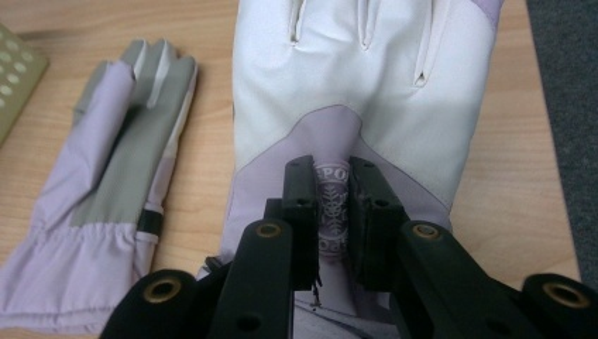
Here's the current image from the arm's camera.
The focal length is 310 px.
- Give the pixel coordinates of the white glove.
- (360, 99)
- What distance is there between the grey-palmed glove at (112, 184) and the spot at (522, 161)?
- 269 mm
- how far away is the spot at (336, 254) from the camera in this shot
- 94 mm
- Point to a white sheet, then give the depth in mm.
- no white sheet in view
